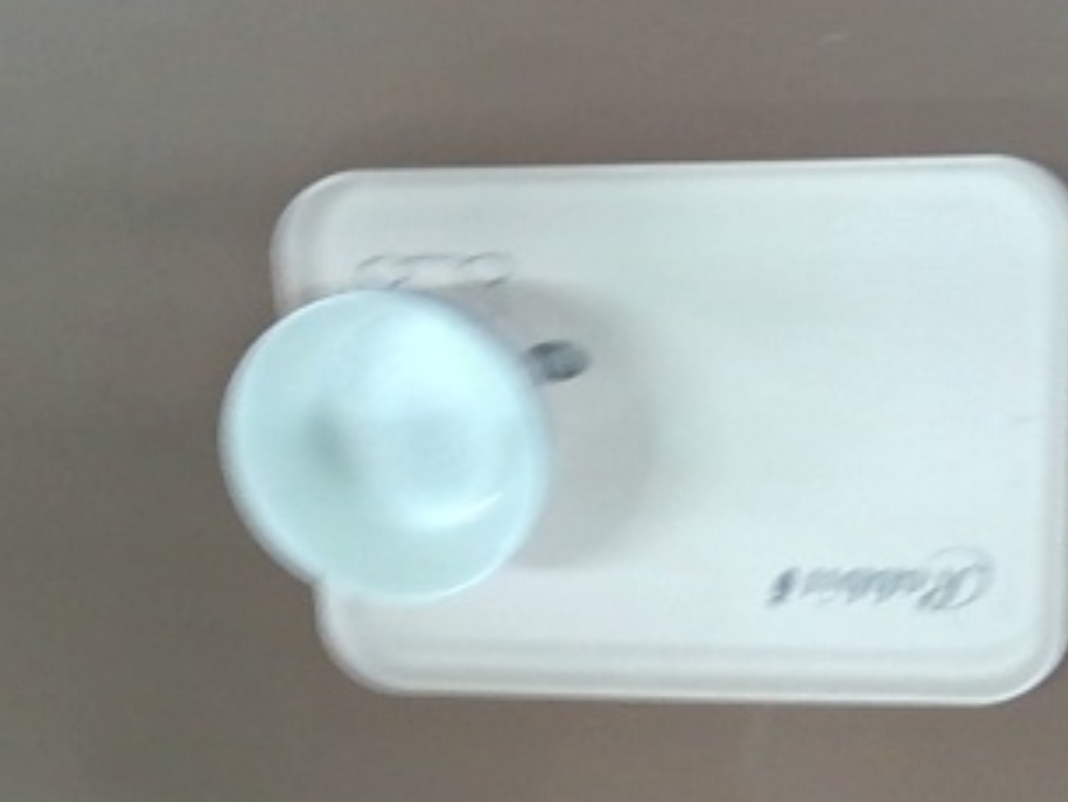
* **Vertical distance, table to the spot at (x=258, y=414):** 47 mm
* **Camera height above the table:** 509 mm
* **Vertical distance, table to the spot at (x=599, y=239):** 0 mm
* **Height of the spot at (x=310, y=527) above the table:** 45 mm
